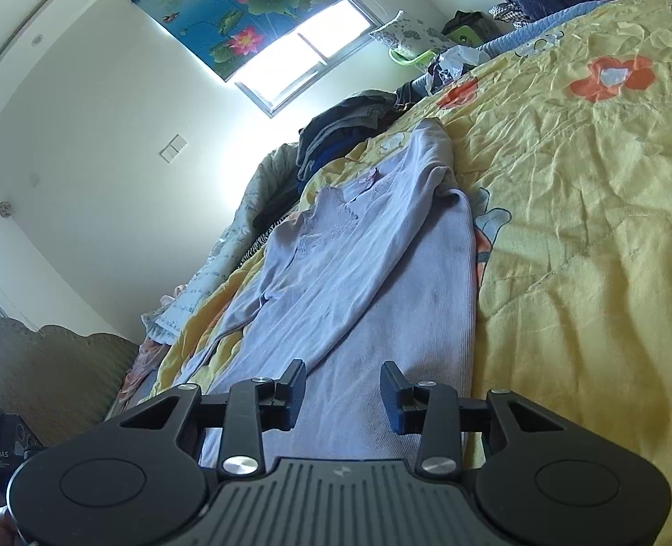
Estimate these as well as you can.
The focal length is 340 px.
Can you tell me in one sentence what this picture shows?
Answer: A black two-fingered gripper faces a pale lavender long-sleeved garment laid out on a yellow flowered bed cover, with piles of clothes and a bright window behind it.
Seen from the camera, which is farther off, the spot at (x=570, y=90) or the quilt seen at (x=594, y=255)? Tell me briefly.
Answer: The spot at (x=570, y=90) is further away.
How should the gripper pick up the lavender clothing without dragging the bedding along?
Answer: Pinch only its fabric edge and lift gently.
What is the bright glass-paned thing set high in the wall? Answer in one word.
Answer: Window
